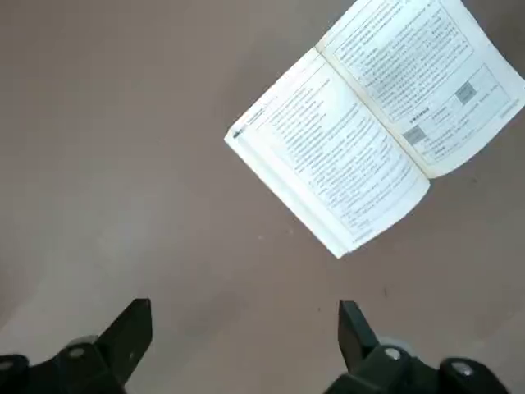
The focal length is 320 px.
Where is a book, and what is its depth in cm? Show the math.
Position in the image: (405, 89)
Opposite edges: (285, 204), (475, 20)
Size in the image = √((475 − 285)² + (204 − 20)²) = 264 px
Real size ≈ 32.2 cm
Distance = focal length × real size / size in the image = 320 × 32.2 / 264 = 39.0 cm
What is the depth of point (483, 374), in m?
0.09
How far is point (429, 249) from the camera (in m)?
0.47
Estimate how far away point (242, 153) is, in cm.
43.0
